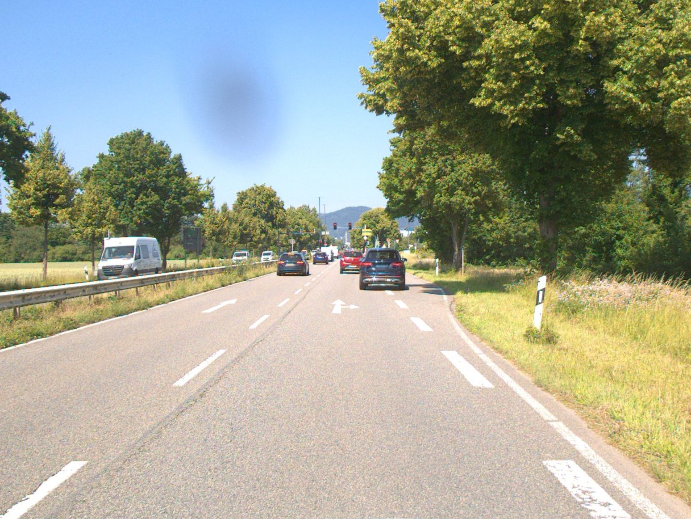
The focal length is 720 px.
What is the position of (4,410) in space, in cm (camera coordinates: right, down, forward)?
(-329, 139, 707)

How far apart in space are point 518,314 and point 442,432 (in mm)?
11485

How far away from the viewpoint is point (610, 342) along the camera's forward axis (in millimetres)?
11265

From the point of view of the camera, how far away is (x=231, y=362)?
1008cm

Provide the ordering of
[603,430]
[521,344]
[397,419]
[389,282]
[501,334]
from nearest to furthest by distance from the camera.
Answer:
[603,430], [397,419], [521,344], [501,334], [389,282]

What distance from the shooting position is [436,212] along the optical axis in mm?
47718

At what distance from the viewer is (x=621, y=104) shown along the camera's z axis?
20693 mm

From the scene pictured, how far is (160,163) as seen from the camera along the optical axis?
73742 millimetres

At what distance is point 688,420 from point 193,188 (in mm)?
71756

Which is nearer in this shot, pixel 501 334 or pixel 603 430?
pixel 603 430

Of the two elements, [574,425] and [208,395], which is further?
[208,395]

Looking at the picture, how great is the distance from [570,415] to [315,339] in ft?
21.2

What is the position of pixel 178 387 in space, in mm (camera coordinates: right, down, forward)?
(-1878, 1378, 8202)

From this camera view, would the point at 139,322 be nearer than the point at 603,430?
No

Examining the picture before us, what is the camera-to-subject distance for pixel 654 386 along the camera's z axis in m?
8.00

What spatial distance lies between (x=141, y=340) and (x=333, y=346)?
11.2 feet

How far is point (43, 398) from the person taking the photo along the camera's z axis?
7690 millimetres

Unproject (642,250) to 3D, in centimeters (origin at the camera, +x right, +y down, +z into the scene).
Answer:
(1454, -43, 3493)

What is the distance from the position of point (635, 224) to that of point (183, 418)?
33.4 metres

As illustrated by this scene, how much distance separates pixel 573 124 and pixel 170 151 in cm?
5746

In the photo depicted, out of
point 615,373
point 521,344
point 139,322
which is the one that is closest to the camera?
point 615,373

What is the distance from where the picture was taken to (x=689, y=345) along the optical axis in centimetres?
960

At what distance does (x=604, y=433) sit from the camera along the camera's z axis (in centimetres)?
616
